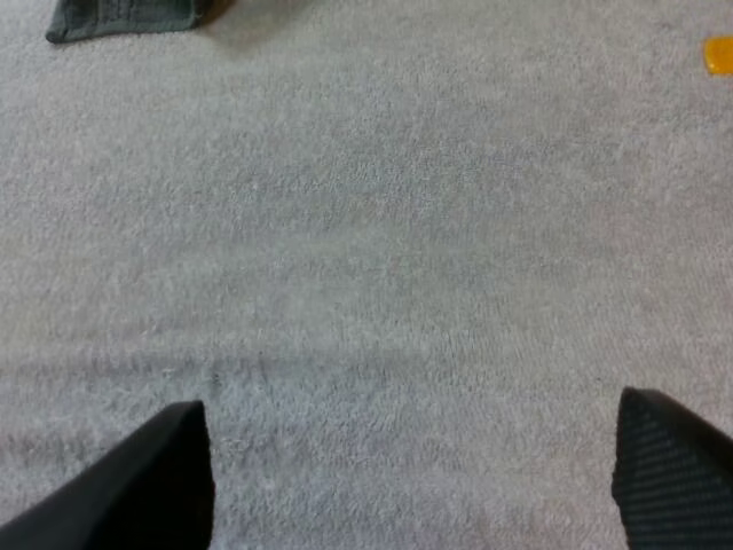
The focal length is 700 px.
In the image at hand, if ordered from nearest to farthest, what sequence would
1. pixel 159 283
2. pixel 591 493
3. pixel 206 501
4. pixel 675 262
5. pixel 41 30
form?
pixel 206 501, pixel 591 493, pixel 675 262, pixel 159 283, pixel 41 30

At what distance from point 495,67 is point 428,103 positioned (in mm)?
44

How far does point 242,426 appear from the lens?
11.87 inches

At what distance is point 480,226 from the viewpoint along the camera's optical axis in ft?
1.10

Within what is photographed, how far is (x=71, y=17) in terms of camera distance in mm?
493

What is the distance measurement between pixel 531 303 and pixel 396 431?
0.08 m

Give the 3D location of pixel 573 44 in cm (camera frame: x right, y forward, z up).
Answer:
(11.1, 39.4, 13.5)

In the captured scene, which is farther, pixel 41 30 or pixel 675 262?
pixel 41 30

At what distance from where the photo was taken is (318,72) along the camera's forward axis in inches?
16.60

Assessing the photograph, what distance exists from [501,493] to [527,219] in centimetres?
13.2

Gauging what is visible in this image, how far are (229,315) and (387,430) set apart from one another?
0.10m

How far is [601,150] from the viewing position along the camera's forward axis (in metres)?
0.35

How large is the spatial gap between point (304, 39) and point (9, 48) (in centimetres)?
22.4

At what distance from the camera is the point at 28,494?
30.3 cm

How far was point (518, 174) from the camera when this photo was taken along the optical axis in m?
0.35

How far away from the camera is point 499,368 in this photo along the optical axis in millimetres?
294

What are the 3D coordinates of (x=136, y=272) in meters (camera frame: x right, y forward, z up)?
(-0.123, 0.362, 0.007)

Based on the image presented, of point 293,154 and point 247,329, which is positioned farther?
point 293,154

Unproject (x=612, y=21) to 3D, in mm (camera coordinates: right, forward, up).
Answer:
(134, 399, 150)

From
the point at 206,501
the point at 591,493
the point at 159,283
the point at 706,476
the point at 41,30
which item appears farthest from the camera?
the point at 41,30

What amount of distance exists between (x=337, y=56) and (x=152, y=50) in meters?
0.13

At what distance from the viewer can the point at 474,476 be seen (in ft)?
0.89

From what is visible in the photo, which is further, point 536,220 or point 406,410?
point 536,220
